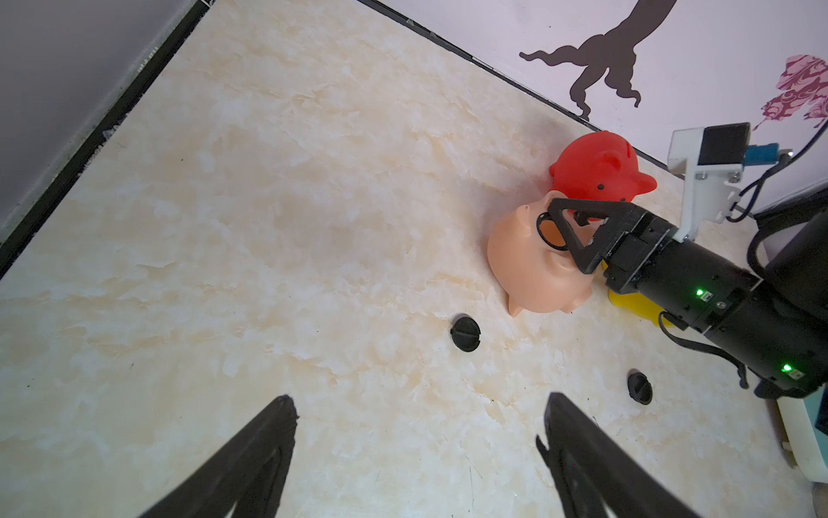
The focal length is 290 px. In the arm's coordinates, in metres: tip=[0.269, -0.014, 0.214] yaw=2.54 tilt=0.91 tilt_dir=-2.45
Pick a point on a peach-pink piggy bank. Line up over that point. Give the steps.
Peach-pink piggy bank: pixel (529, 273)
Going straight down, the gripper lands at: (345, 388)
Gap right in the image ≈ 0.164 m
Gap up in the image ≈ 0.098 m
Image right, in the arm's axes = (cos(yaw), sin(yaw)) = (cos(2.54), sin(2.54)) = (-0.824, 0.566)
Image up, in the arm's axes = (-sin(yaw), cos(yaw)) = (-0.566, -0.824)
Move = gap right · image right + gap up · image up = 0.164 · (-0.824, 0.566) + 0.098 · (-0.566, -0.824) = (-0.191, 0.012) m
Target = tip + move = (0.269, -0.014) + (-0.191, 0.012) = (0.078, -0.002) m
Distance to move = √((-0.191)² + 0.012²) = 0.191 m
Lined up already (within 0.02 m)? 0.191 ≥ 0.02, so no
